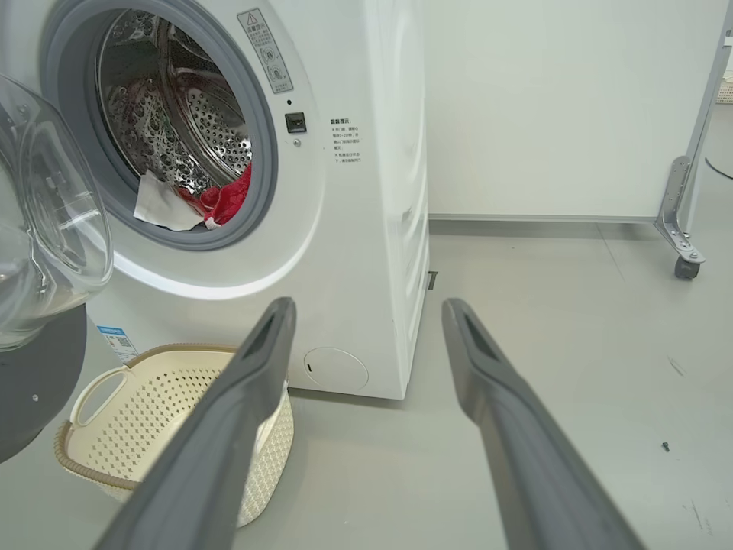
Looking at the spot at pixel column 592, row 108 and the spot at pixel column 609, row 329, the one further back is the spot at pixel column 592, row 108.
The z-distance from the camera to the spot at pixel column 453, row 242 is 106.0 cm.
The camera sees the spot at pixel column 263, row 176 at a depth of 44.9 cm.
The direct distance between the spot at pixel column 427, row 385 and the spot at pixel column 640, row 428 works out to 29.8 cm.
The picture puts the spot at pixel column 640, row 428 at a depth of 49.9 cm.
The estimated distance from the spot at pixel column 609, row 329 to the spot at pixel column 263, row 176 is 64.3 cm.
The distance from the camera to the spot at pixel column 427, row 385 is 61.6 cm.
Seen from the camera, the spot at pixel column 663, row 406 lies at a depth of 52.6 cm.
